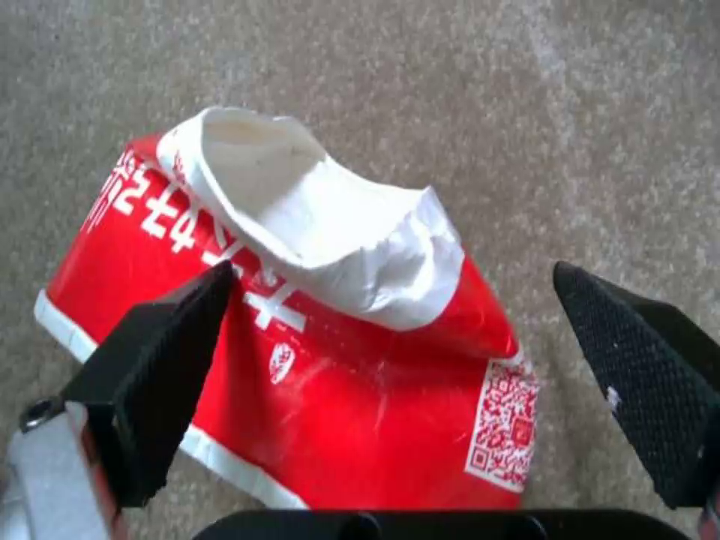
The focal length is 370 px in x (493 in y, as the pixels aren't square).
### Quick check: how far is the crumpled red-and-white packet at pixel <314, 359> from the surface at <359, 410>? Reply in plain English.
The 3D distance between the crumpled red-and-white packet at pixel <314, 359> and the surface at <359, 410> comes to 1.8 cm.

### Quick check: how far is the surface at <340, 44> from the surface at <376, 177>? Reply in plain English.
The 3D distance between the surface at <340, 44> and the surface at <376, 177> comes to 5.9 cm.

### Quick check: how far is the surface at <547, 139> from the surface at <513, 377>? Reply in plain English.
The 3D distance between the surface at <547, 139> and the surface at <513, 377> comes to 10.5 cm.

### Quick check: how far is the surface at <642, 80> from the surface at <166, 400>? Reply in plain English.
The 3D distance between the surface at <642, 80> and the surface at <166, 400> comes to 23.4 cm.

### Which one's nearer, the crumpled red-and-white packet at pixel <314, 359> or the surface at <340, 44>? Reply in plain English.
Between the crumpled red-and-white packet at pixel <314, 359> and the surface at <340, 44>, the one closer to the camera is the crumpled red-and-white packet at pixel <314, 359>.

### How much distance separates the camera from the surface at <376, 177>? Reply in plain English.
Seen from the camera, the surface at <376, 177> lies at a depth of 16.6 cm.

### Is the surface at <513, 377> more remote from the camera than the surface at <642, 80>? Answer yes or no.
No.

